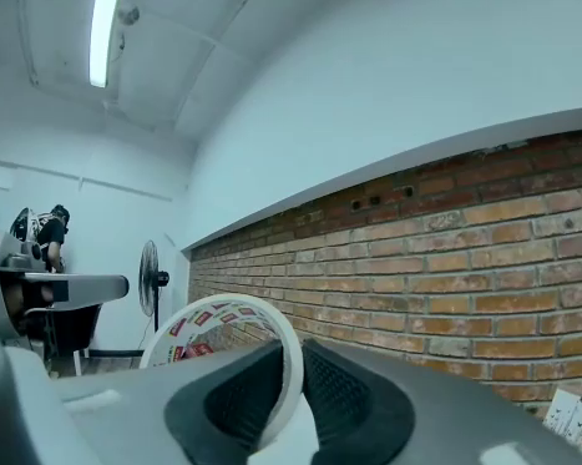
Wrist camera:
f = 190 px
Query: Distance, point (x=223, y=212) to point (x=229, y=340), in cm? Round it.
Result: Best guess: 99 centimeters.
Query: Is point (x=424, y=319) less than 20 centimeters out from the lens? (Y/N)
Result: N.
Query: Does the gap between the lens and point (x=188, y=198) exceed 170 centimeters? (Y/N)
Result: Y.
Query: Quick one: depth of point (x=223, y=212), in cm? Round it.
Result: That's 136 centimeters.
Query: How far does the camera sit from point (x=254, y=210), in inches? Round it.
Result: Approximately 40 inches.
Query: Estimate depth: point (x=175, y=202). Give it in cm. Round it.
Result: Close to 265 centimeters.
